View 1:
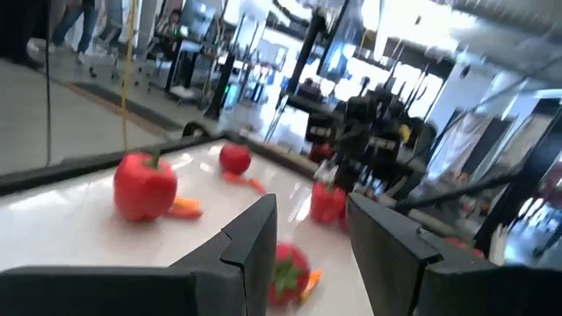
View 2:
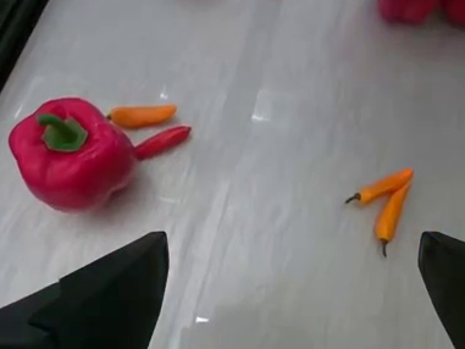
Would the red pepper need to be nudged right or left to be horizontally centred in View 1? right
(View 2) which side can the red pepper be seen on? left
